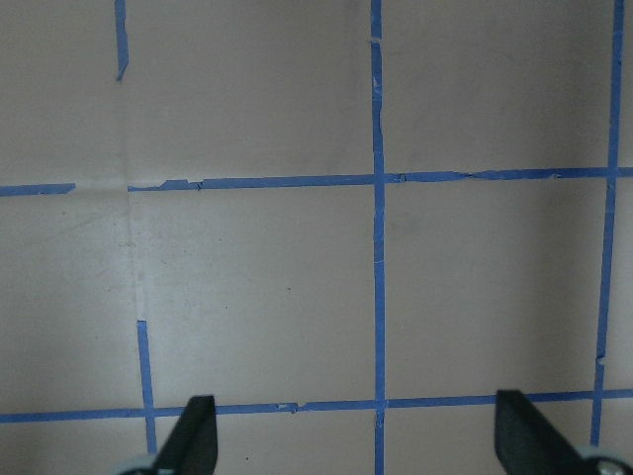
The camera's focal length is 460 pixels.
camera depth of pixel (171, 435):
12 centimetres
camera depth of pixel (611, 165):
46 centimetres
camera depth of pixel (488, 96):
45 centimetres
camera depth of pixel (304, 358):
49 centimetres
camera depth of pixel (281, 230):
47 centimetres
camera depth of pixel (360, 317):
48 centimetres
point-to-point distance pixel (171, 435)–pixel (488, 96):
43 centimetres
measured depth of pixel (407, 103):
45 centimetres
